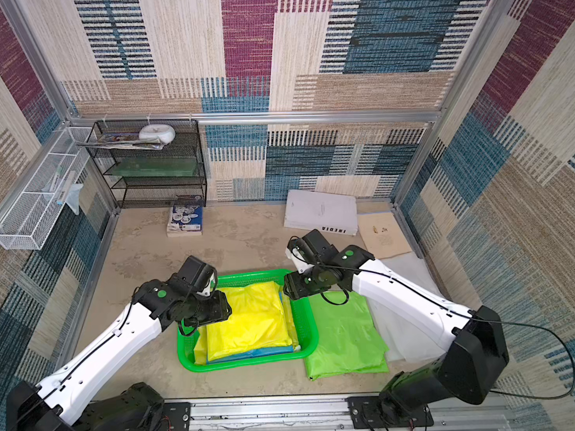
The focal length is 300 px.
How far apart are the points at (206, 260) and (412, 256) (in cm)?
72.7
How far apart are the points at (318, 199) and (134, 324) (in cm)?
90.0
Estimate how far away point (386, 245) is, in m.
1.087
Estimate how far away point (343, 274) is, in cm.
57.2
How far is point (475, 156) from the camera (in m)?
0.847
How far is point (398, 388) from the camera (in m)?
0.625
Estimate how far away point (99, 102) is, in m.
0.919
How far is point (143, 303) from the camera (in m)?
0.510
